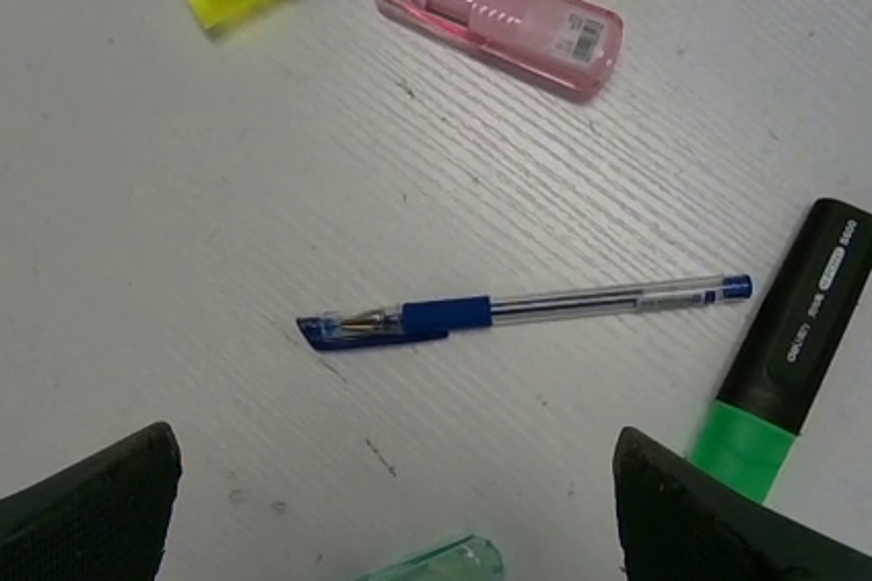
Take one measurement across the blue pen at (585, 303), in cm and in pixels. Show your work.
Physical size: about 14.7 cm
Endpoints: (305, 335), (752, 284)
Apparent size = sqrt((752 - 305)^2 + (335 - 284)^2) = 450 px
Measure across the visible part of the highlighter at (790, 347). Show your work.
Physical size: about 2.6 cm
Endpoints: (752, 328), (829, 366)
Apparent size = sqrt((829 - 752)^2 + (366 - 328)^2) = 86 px
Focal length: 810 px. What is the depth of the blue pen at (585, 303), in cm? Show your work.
Distance = focal length * physical size / apparent size = 810 * 14.7 / 450 = 26.5 cm
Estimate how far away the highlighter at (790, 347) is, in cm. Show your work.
Distance = focal length * physical size / apparent size = 810 * 2.6 / 86 = 24.5 cm
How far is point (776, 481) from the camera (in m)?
0.264
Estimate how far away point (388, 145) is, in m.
0.276
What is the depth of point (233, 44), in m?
0.281
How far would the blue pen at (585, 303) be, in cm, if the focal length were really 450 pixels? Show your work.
Distance = focal length * physical size / apparent size = 450 * 14.7 / 450 = 14.7 cm
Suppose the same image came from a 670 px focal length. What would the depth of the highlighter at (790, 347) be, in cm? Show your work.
Distance = focal length * physical size / apparent size = 670 * 2.6 / 86 = 20.3 cm
